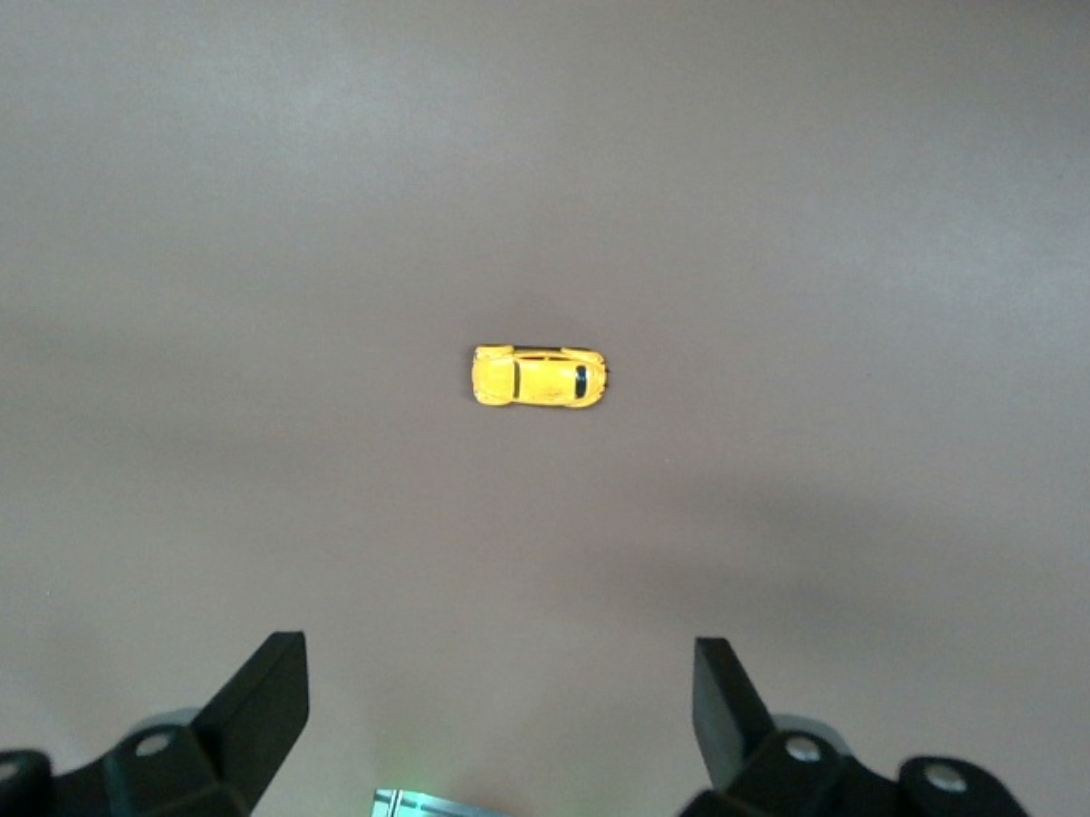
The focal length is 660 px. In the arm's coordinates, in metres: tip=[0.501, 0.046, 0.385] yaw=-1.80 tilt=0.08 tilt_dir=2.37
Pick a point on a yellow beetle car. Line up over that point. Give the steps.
Yellow beetle car: at (539, 375)
Going straight down, the gripper lands at: (549, 402)
Offset right in the picture ≈ -0.008 m
Offset up in the picture ≈ 0.022 m
Picture right, in the arm's axes = (cos(yaw), sin(yaw)) = (cos(-1.80), sin(-1.80)) = (-0.227, -0.974)
Picture up, in the arm's axes = (-sin(yaw), cos(yaw)) = (0.974, -0.227)
Move = offset right * picture right + offset up * picture up = -0.008 * (-0.227, -0.974) + 0.022 * (0.974, -0.227) = (0.023, 0.003) m
Goal = tip + move = (0.501, 0.046) + (0.023, 0.003) = (0.524, 0.049) m
Distance to move = sqrt(0.023^2 + 0.003^2) = 0.023 m
Lined up to begin with (within 0.02 m)? 0.023 >= 0.02, so no
